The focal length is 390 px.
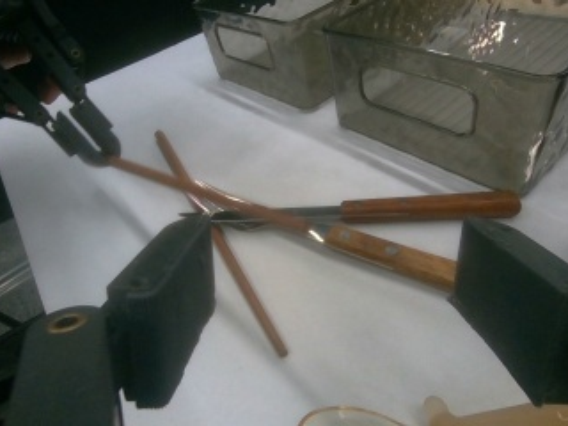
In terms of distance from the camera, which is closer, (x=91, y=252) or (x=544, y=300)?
(x=544, y=300)

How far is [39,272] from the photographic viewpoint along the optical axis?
0.854 ft

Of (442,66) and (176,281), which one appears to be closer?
(176,281)

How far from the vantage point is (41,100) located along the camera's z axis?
0.265 metres

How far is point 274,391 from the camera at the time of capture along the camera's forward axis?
0.565 feet

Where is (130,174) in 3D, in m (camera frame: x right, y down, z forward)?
(-0.126, -0.031, 0.323)

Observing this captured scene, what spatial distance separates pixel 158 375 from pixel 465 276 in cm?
7.2

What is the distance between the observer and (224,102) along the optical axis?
38.1cm

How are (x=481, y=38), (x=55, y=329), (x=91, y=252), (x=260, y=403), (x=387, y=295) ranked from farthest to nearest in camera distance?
(x=481, y=38), (x=91, y=252), (x=387, y=295), (x=260, y=403), (x=55, y=329)

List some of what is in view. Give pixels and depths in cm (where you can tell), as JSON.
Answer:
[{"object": "thin wooden chopstick", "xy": [181, 181], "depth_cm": 29.8}, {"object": "lighter riveted handle", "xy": [389, 256], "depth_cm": 19.6}, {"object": "dark handle", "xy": [430, 206], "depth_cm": 21.5}, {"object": "pale wooden spoon", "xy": [492, 416]}]

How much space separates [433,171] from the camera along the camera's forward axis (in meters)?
0.248

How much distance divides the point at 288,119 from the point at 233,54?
9.7cm

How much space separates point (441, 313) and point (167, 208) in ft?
0.638

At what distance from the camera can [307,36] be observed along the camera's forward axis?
0.959 ft

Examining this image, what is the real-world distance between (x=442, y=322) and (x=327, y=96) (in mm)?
222

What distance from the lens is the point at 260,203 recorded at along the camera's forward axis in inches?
10.44

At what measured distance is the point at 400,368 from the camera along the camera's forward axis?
16.7cm

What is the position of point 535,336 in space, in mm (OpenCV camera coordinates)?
(47, 23, 69)
